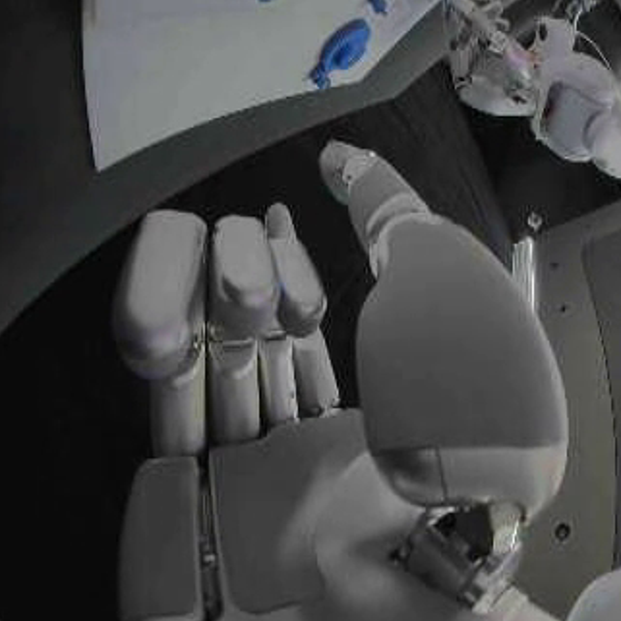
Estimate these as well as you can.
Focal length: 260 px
closer: the spot at (409, 149) or the spot at (529, 204) ... The spot at (409, 149)
closer: the spot at (314, 93) or the spot at (509, 173) ... The spot at (314, 93)
closer: the spot at (175, 80) or the spot at (221, 140) ... The spot at (175, 80)
the spot at (561, 178) distance from viewpoint ... 1.63 m
direct distance the spot at (221, 140)–the spot at (175, 80) ... 0.14 m
line length the spot at (509, 173) to the spot at (314, 93) ... 2.72 m
